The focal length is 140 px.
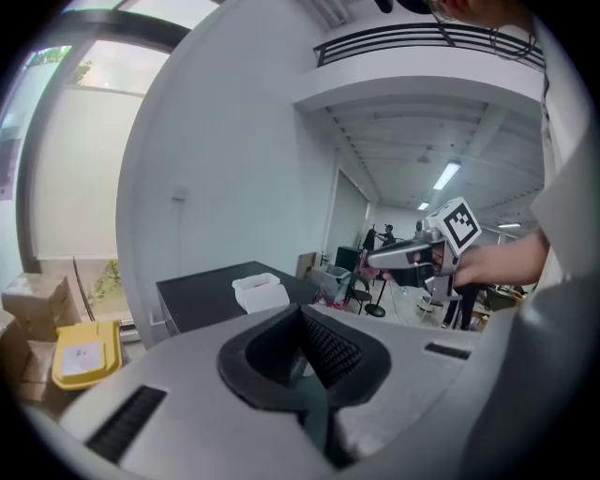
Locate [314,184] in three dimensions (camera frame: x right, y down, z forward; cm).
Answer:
(21.2, -68.7, 181.8)

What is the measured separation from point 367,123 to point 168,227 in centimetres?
248.7

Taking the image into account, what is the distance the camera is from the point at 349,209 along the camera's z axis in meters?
3.583

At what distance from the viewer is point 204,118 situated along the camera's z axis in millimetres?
673

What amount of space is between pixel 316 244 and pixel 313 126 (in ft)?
5.516

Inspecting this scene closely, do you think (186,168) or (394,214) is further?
(394,214)

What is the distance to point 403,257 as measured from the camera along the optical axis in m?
0.184

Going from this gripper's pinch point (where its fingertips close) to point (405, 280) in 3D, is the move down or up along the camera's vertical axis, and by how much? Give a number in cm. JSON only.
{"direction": "down", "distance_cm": 3.5}

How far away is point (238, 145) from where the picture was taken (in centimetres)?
92.3

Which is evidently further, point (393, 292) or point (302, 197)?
point (393, 292)

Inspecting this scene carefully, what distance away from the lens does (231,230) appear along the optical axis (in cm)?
104.7

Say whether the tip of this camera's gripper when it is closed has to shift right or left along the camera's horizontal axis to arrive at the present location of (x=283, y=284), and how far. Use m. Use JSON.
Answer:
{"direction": "left", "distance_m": 0.083}

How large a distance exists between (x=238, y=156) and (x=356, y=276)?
260.6cm

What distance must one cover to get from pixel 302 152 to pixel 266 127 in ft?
1.780

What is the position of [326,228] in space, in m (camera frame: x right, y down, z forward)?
(0.468, -0.117, 2.318)

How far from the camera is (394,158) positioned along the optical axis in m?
2.273

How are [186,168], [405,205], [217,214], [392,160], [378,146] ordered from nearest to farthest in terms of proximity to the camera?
[186,168], [217,214], [378,146], [392,160], [405,205]

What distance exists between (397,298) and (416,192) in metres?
3.272

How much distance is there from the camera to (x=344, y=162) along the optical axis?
261.5 cm

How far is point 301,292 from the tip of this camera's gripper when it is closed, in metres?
0.558

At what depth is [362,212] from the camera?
4.833 metres

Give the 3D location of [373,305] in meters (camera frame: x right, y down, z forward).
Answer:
(1.540, 1.443, 2.520)

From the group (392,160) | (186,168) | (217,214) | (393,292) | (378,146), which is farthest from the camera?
(393,292)

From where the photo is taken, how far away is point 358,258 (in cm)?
262.6

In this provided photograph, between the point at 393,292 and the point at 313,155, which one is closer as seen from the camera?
the point at 313,155

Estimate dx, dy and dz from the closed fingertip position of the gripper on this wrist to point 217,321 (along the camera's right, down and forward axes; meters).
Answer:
(-0.265, 0.218, 0.256)

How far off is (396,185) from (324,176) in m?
3.065
